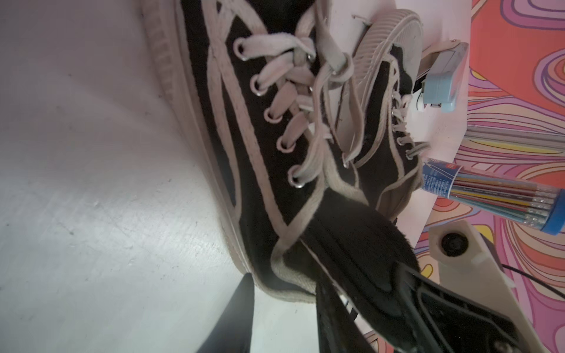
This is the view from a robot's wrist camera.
**Question:** Can you tell if the shoe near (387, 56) is to the left of your hand?
**Answer:** no

**Question:** Relative to the shoe near (387, 56), how far left/right, up/down and forward/back is the white shoelace near (287, 71), using the camera's directions?
**Answer:** 90 mm to the left, 52 mm down, 81 mm back

